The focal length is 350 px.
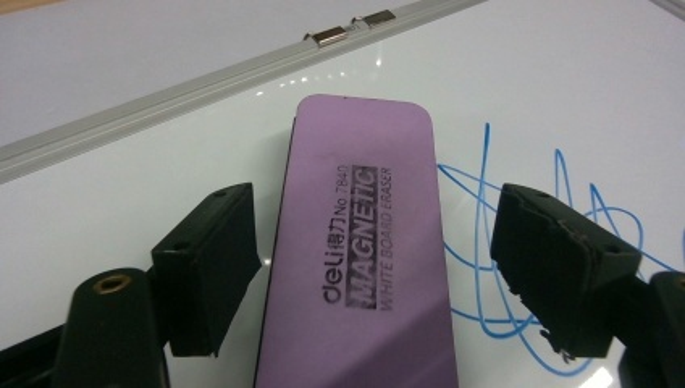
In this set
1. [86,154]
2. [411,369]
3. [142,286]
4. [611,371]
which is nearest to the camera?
[142,286]

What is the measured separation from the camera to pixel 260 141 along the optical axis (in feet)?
0.509

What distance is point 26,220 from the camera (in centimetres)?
12.9

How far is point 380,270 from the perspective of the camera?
10.0cm

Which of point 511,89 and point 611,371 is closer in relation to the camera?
point 611,371

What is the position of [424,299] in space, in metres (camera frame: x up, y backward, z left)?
(-0.029, -0.097, -0.023)

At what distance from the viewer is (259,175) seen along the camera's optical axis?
0.480 ft

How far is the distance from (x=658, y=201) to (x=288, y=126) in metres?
0.170

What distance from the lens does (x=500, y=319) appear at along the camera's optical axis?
0.124 m

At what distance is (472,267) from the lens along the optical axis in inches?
5.25

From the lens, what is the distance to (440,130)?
0.167 m

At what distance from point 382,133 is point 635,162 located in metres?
0.134

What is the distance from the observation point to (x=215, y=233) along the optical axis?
72 mm

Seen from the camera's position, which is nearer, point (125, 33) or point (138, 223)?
point (138, 223)

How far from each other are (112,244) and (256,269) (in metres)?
0.068

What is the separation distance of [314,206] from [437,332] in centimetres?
5.0

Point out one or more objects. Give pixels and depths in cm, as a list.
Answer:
- purple whiteboard eraser [356, 243]: 10.4 cm
- blue scribble [480, 243]: 13.9 cm

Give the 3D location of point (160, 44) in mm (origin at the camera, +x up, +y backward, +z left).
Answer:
(82, -191, 100)
